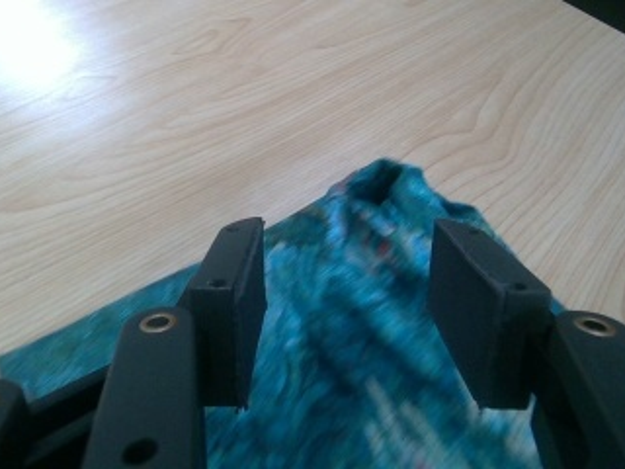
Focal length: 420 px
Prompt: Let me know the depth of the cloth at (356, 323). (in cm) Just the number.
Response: 17.1

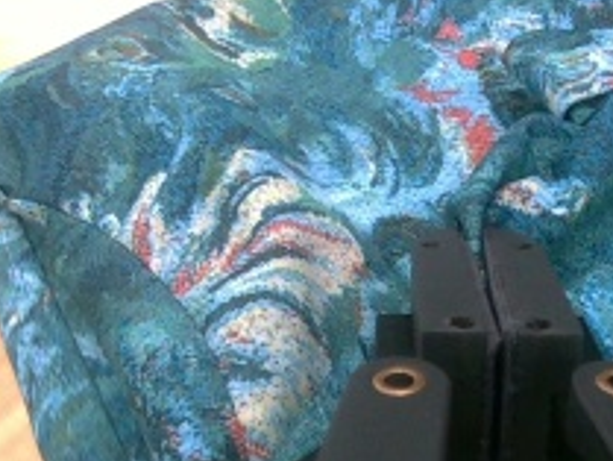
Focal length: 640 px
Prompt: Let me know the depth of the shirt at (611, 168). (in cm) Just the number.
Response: 11.5

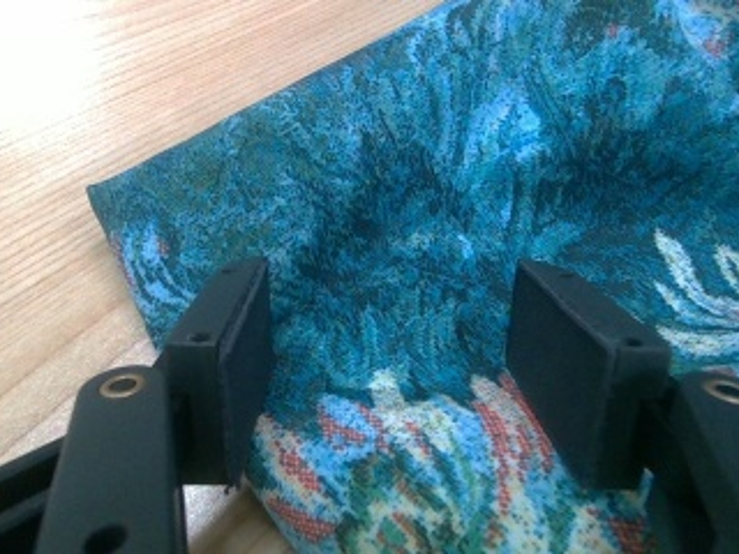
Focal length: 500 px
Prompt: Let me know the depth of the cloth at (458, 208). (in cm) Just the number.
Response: 11.2

